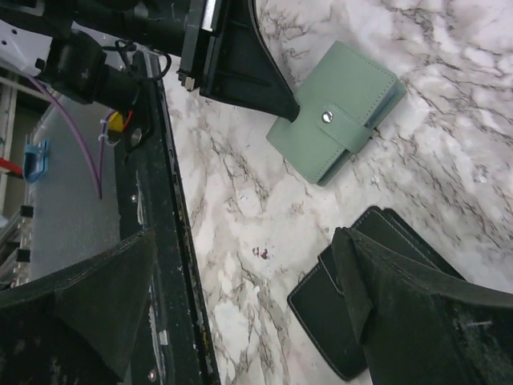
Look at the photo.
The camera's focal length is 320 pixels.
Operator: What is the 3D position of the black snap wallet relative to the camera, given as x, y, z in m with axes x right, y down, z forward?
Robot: (0.043, 0.079, 0.234)
